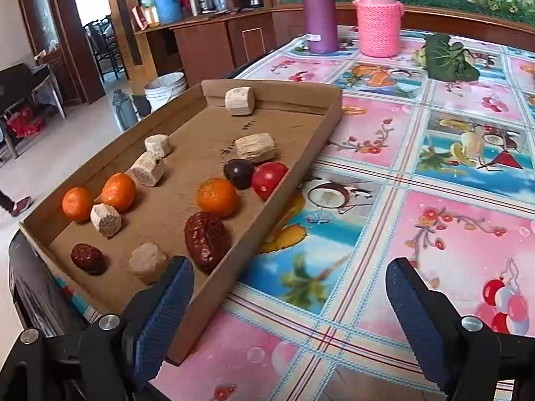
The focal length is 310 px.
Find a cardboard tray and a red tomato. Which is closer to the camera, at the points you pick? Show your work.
Cardboard tray: pixel (300, 116), depth: about 34.9 cm
Red tomato: pixel (267, 177), depth: about 23.1 cm
Comparison: 23.1 < 34.9
Closer: red tomato
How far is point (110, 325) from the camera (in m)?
0.07
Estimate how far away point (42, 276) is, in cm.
19.6
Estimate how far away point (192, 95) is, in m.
0.39
